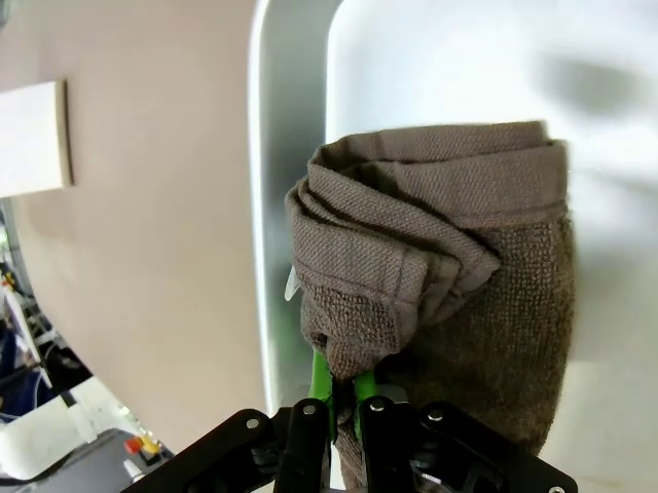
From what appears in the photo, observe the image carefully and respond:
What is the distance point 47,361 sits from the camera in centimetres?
170.8

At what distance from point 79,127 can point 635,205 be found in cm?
37.1

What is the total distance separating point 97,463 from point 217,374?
2.93 metres

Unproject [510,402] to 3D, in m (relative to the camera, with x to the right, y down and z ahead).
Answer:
(0.065, 0.053, 0.117)

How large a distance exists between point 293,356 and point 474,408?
0.268 ft

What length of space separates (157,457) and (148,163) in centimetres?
88.7

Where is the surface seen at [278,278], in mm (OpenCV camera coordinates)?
(-20, 10, 147)

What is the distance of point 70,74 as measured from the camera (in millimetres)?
254

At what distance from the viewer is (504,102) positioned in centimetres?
10.0

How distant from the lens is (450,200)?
0.11 m

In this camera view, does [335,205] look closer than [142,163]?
Yes

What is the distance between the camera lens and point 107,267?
306mm

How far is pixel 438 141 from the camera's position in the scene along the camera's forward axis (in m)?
0.11

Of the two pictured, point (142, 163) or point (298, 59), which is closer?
point (298, 59)

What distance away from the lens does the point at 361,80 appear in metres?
0.12

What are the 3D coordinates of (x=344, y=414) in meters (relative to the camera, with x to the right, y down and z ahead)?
(0.005, 0.053, 0.117)

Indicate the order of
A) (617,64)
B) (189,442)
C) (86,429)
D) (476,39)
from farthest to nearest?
(86,429) > (189,442) > (476,39) > (617,64)

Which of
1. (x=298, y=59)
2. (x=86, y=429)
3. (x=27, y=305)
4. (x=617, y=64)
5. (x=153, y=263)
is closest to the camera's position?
(x=617, y=64)

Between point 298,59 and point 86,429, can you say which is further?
point 86,429

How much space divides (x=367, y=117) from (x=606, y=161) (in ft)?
0.27

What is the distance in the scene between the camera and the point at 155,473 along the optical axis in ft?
0.24

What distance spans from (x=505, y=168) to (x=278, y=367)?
0.12 metres

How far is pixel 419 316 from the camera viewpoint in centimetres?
11.6
